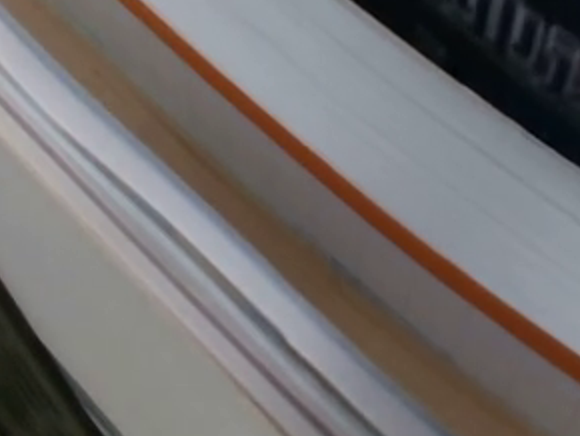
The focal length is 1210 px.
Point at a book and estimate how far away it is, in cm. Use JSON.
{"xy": [489, 241], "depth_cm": 15.8}
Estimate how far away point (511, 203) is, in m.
0.162
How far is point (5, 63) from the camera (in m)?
0.134
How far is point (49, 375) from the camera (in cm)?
24.1
